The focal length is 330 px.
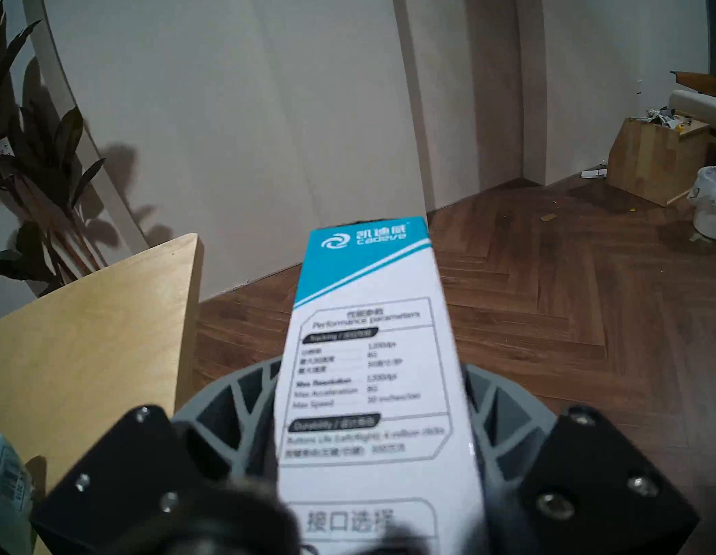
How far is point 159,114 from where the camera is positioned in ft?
3.991

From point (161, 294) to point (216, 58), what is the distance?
1.300m

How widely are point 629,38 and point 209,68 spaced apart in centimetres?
228.7

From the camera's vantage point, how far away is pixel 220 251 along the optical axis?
1.588 meters

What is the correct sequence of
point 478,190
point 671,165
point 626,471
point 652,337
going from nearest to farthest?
point 626,471, point 652,337, point 671,165, point 478,190

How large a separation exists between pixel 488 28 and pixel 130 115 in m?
1.692

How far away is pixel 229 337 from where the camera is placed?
4.619 ft

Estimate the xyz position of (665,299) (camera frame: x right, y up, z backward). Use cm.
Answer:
(107.5, -8.5, -98.5)

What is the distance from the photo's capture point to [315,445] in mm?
80

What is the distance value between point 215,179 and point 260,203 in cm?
22.3

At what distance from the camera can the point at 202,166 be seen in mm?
1372

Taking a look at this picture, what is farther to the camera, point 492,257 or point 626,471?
point 492,257

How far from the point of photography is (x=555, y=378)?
90.2 centimetres

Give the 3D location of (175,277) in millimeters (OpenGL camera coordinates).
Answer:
(-178, -1, -314)

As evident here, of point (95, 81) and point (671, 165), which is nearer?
point (95, 81)

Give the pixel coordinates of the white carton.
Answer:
(367, 352)

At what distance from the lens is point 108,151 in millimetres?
1217
